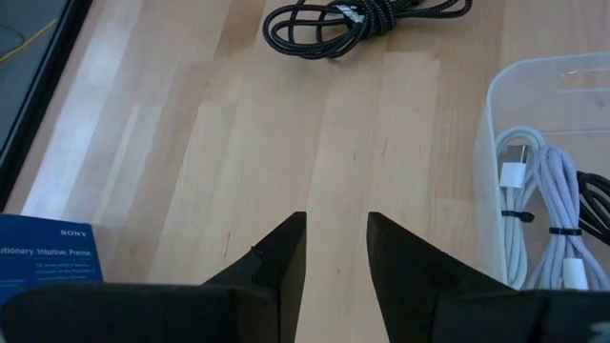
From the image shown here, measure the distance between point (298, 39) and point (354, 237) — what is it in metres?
0.212

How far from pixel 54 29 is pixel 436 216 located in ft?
1.795

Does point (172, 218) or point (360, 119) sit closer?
point (360, 119)

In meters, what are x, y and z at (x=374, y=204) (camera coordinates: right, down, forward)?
(0.054, 0.024, 0.249)

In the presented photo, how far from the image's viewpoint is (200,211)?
0.965 feet

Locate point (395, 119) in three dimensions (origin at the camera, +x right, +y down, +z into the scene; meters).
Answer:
(0.075, -0.048, 0.265)

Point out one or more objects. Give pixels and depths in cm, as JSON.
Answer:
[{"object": "blue box", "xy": [48, 252], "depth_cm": 27.2}]

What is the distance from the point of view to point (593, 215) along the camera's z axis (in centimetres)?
19.1

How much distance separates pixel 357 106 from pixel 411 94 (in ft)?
0.153

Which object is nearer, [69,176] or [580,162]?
[580,162]

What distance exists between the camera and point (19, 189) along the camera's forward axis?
1.241 feet

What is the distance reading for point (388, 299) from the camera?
84mm

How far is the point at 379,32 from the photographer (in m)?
0.285

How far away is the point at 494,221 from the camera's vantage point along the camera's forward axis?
0.667ft

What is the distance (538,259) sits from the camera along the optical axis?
20.6 centimetres

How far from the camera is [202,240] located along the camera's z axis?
28.5 centimetres

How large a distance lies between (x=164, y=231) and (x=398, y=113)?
0.245 meters
